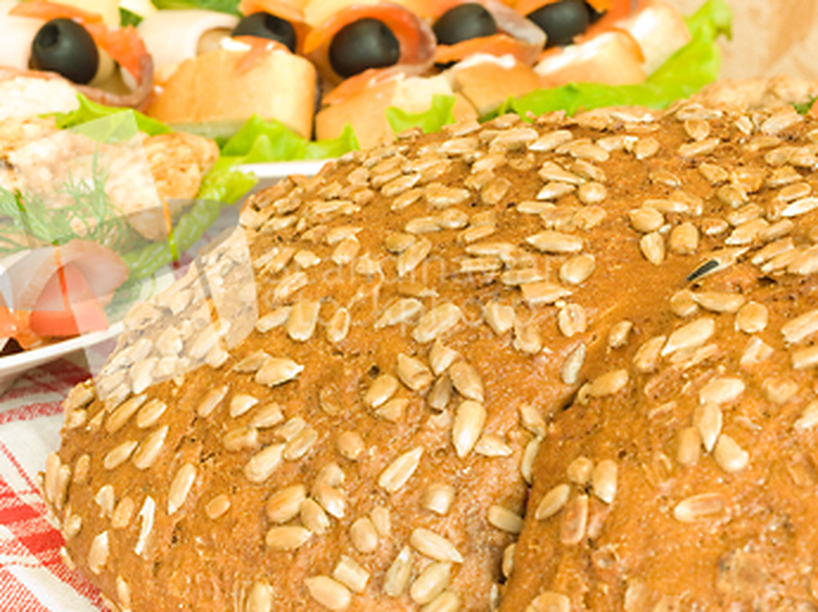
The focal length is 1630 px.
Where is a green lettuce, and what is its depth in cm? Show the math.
Pixel: (657, 84)
Edge pixels: (499, 112), (731, 36)
Size in pixels = sqrt((731 - 499)^2 + (112 - 36)^2) = 244 px
Actual size: about 9.9 cm
Distance = focal length * actual size / size in pixels = 1630 * 9.9 / 244 = 66.1 cm
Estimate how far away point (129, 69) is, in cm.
61.7
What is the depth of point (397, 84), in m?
0.590
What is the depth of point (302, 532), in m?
0.362
